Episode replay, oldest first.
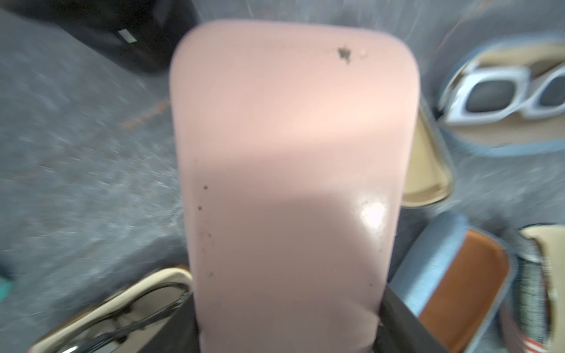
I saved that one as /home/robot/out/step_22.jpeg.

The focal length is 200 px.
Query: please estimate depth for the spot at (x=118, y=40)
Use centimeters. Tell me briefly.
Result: Looks like 14.2 cm.
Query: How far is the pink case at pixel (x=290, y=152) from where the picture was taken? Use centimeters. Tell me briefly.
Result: About 5.4 cm.
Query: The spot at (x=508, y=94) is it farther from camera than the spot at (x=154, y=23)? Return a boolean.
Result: True
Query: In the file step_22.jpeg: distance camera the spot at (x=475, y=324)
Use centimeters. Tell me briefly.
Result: Around 17.3 cm.
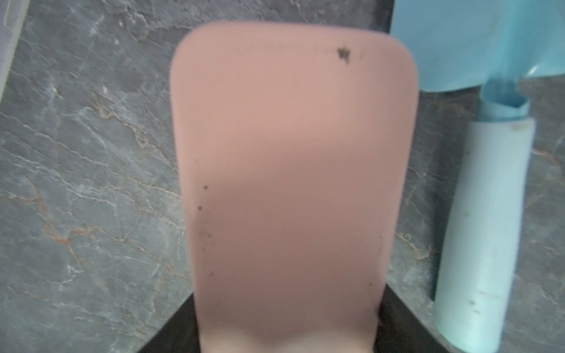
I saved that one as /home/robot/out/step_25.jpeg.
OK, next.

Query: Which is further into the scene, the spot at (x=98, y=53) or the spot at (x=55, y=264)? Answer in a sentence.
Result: The spot at (x=55, y=264) sits farther back.
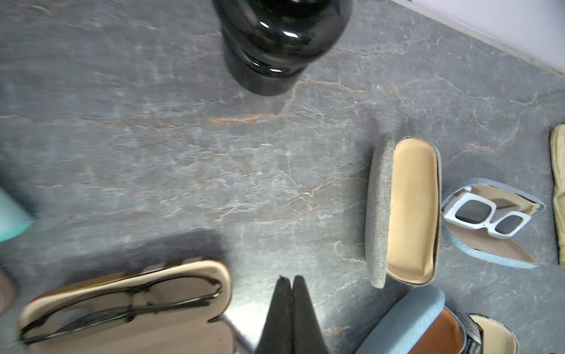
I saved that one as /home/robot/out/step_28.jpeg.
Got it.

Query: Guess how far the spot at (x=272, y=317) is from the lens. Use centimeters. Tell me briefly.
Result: 7.1 cm from the camera.
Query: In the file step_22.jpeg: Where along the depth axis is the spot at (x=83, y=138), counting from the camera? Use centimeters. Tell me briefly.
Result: Depth: 18.9 cm.
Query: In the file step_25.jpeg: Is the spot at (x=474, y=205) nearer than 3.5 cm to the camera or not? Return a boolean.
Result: False
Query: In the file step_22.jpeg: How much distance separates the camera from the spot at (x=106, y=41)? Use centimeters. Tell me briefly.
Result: Maybe 14.2 cm.
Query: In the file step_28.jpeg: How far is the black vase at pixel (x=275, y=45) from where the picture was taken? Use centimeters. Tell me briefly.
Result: 13.5 cm, roughly.
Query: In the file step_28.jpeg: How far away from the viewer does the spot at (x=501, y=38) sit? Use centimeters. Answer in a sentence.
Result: The spot at (x=501, y=38) sits about 31.0 cm away.
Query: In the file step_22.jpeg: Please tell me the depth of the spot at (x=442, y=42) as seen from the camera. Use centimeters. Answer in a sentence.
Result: That's 21.9 cm.
